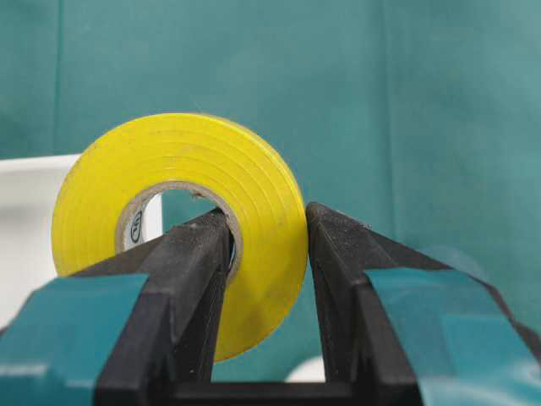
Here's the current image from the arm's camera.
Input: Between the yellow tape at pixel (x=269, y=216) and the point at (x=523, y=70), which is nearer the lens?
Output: The yellow tape at pixel (x=269, y=216).
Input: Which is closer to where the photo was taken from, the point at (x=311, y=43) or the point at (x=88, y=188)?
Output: The point at (x=88, y=188).
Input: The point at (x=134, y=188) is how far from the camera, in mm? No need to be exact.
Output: 147 mm.
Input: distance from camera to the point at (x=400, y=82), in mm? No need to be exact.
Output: 393 mm.
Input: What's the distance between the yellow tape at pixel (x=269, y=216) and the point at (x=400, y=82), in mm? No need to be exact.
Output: 279 mm.
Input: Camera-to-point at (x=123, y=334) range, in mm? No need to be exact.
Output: 76 mm.
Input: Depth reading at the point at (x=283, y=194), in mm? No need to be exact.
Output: 148 mm.
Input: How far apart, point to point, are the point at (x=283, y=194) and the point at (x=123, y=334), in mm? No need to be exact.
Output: 78 mm.
